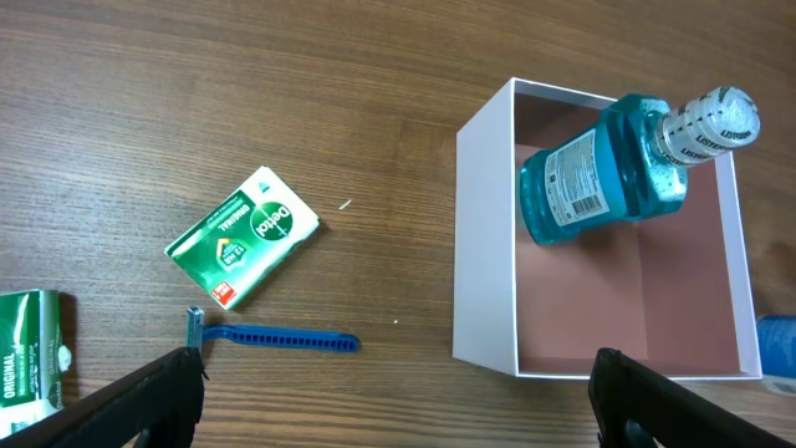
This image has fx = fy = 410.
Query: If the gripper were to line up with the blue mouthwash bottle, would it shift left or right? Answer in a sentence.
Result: From the hand's current position, the blue mouthwash bottle is to the right.
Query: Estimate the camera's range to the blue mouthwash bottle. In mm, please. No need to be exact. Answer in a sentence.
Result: The camera is separated from the blue mouthwash bottle by 252 mm.
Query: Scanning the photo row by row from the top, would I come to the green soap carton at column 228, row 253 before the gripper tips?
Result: Yes.
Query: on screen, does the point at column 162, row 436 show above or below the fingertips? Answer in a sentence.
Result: The point at column 162, row 436 appears below the fingertips in the camera image.
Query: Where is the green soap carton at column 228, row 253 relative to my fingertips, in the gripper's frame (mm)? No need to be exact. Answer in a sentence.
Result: The hand-frame displacement from the fingertips to the green soap carton at column 228, row 253 is 110 mm left, 60 mm down and 157 mm forward.
